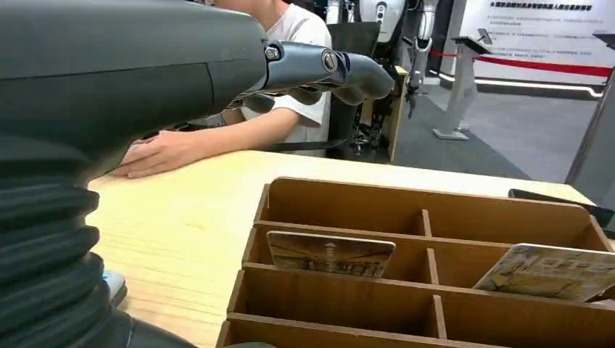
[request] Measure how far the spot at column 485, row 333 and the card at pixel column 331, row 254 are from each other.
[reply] ~90 millimeters.
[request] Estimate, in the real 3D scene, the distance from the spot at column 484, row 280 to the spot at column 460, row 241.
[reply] ~21 millimeters.
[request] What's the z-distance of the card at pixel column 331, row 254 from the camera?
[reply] ~131 millimeters.
